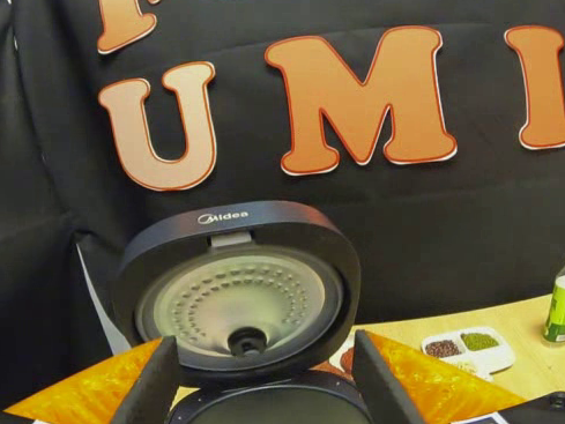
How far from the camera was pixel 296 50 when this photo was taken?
2.209ft

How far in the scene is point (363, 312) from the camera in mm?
776

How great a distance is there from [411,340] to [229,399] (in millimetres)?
423

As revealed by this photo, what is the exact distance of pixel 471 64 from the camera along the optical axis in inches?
23.50

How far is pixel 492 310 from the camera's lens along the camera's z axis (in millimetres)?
695

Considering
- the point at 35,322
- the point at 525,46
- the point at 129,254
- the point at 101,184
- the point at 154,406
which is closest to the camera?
the point at 154,406

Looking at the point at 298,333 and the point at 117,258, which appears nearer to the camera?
the point at 298,333

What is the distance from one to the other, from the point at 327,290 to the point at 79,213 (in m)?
0.862

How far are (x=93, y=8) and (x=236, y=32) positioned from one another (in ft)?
1.461

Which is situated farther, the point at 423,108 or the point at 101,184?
the point at 101,184

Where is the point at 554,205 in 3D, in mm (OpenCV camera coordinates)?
(557, -2, 607)

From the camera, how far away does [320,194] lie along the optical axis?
0.742 metres

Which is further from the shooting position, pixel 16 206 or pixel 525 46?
pixel 16 206

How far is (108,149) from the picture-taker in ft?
2.971

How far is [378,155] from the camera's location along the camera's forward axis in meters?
0.692

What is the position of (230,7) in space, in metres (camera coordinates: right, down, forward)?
(-0.107, -0.508, 0.689)

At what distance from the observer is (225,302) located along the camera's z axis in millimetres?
348

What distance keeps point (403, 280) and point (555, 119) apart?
0.494 metres

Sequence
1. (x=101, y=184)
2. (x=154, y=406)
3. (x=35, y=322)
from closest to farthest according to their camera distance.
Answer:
(x=154, y=406)
(x=35, y=322)
(x=101, y=184)

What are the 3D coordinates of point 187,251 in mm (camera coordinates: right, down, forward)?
(-73, 35, 278)

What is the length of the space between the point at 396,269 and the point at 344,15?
59.9 centimetres

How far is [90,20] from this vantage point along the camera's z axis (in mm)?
755

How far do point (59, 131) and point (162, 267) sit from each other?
0.837 meters
